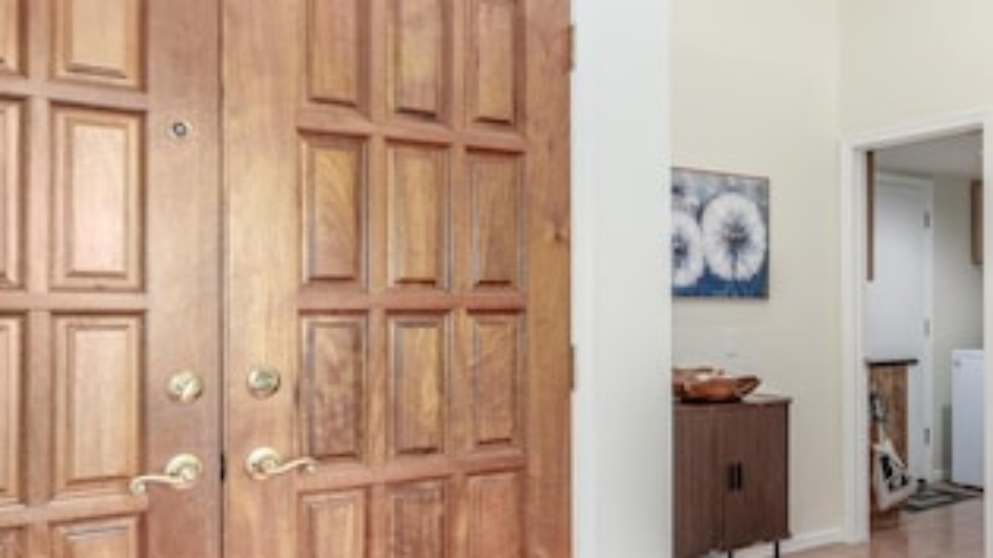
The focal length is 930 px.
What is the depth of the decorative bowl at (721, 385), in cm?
402.0
